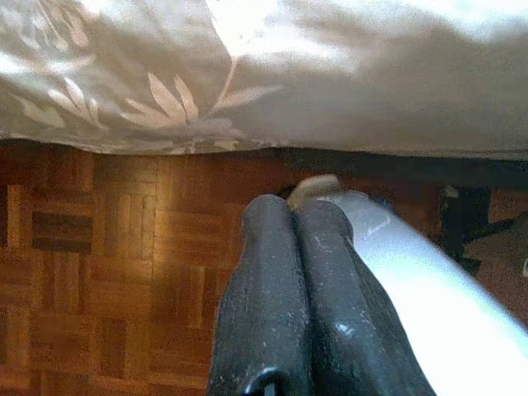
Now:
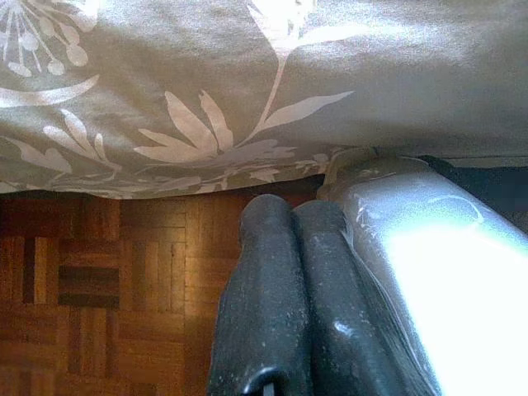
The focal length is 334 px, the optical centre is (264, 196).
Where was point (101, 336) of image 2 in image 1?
[74, 278]
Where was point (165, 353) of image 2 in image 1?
[135, 295]
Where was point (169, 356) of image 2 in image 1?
[138, 298]
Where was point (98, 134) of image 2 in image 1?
[93, 101]
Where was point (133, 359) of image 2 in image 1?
[104, 299]
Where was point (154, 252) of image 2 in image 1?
[127, 203]
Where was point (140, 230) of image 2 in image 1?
[114, 182]
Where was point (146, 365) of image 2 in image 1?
[117, 305]
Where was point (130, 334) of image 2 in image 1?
[102, 277]
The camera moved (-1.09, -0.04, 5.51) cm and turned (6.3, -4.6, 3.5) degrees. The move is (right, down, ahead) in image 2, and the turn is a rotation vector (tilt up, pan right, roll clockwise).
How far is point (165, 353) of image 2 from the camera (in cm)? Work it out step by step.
In image 1: (135, 295)
Lens distortion: small
Without the rotation = (135, 295) rotated by (-6.3, 4.6, -3.5) degrees = (168, 340)
Parallax in y = 340 - 353 = -13 px
Pixels from centre = 340 - 196 = 144 px
Depth = (focal length * move down - pixels from centre * move ahead) / parallax = (334 * (-0.04) - 144 * 5.51) / (-13) = (-13.36 - 793.44) / (-13) = -806.8 / (-13) = 62.1 cm
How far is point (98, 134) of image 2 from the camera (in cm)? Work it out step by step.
In image 1: (93, 101)
Lens distortion: small
Without the rotation = (93, 101) rotated by (-6.3, 4.6, -3.5) degrees = (125, 151)
Parallax in x = 125 - 98 = 27 px
Pixels from centre = 125 - 264 = -139 px
Depth = (focal length * move right - pixels from centre * move ahead) / parallax = (334 * (-1.09) - (-139) * 5.51) / 27 = (-364.06 - (-765.89)) / 27 = 401.83 / 27 = 14.9 cm
